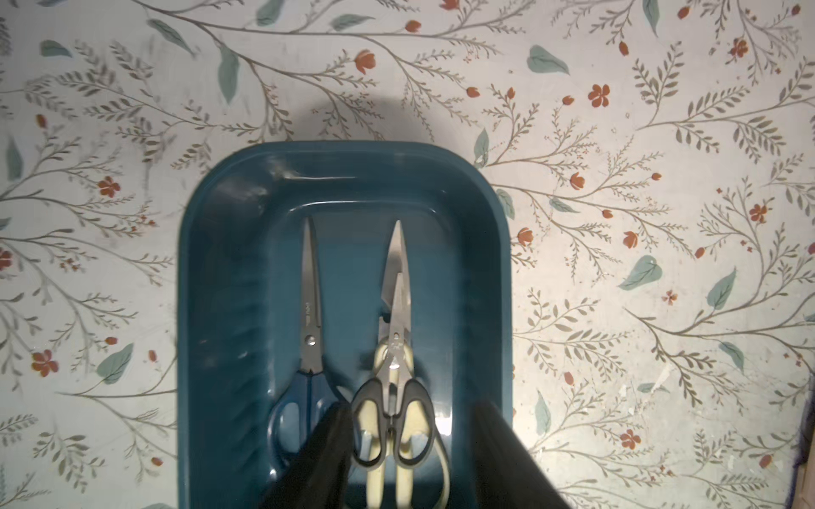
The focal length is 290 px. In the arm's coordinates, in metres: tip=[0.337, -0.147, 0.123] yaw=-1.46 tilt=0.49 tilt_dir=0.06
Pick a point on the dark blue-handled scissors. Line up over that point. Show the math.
Dark blue-handled scissors: at (312, 393)
Where the gripper would land: (403, 335)
Error right in the picture ≈ -0.061 m
Error up in the picture ≈ -0.036 m
Picture right, in the arm's axes = (cos(yaw), sin(yaw)) = (cos(-1.46), sin(-1.46)) = (0.111, -0.994)
Picture up, in the arm's axes = (-sin(yaw), cos(yaw)) = (0.994, 0.111)
Move = error right · picture right + error up · picture up = -0.061 · (0.111, -0.994) + (-0.036) · (0.994, 0.111) = (-0.043, 0.057) m
New position = tip + move = (0.337, -0.147) + (-0.043, 0.057) = (0.294, -0.090) m
Distance to move = √((-0.043)² + 0.057²) = 0.071 m
Lined up before the move (within 0.02 m)? 0.071 ≥ 0.02, so no
